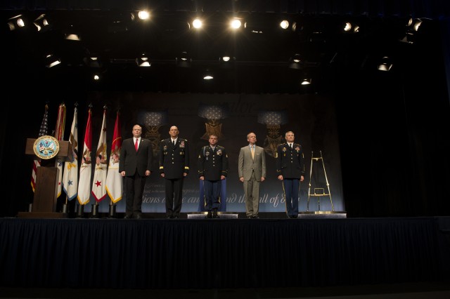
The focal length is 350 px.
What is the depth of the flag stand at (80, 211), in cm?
549.2
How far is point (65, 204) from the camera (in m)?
5.270
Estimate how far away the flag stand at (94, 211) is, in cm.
536.7
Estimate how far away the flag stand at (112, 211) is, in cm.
537.5
